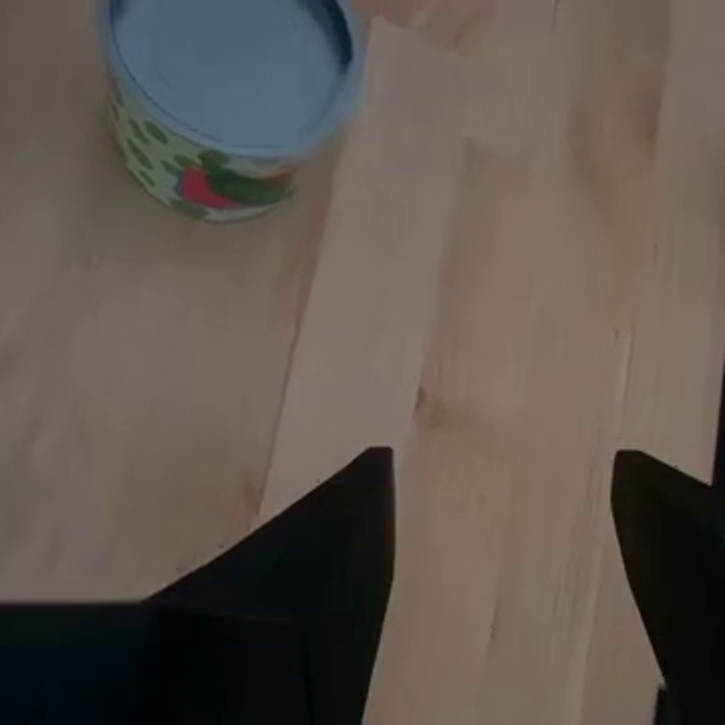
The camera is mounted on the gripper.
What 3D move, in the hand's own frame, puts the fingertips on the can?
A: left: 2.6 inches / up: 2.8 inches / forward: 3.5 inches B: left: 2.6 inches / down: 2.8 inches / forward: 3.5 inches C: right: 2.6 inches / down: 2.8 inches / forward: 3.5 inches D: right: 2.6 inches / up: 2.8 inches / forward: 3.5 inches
A
